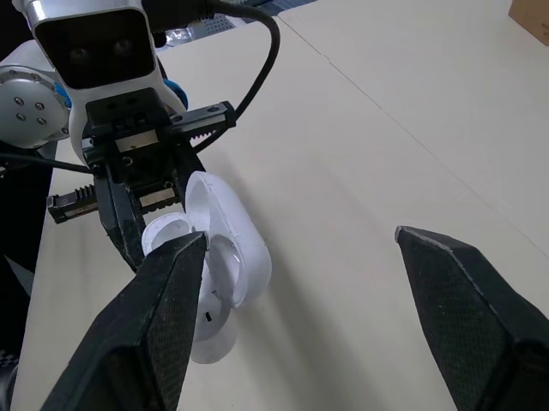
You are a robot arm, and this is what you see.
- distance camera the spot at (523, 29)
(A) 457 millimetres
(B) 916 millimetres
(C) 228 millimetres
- A
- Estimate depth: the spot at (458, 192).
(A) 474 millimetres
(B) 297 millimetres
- B
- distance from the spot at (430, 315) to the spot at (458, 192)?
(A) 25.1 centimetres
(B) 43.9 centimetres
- A
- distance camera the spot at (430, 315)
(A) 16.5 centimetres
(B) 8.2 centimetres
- B
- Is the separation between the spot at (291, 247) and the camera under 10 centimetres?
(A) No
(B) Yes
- A
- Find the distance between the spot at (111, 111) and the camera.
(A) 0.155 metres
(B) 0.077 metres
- A
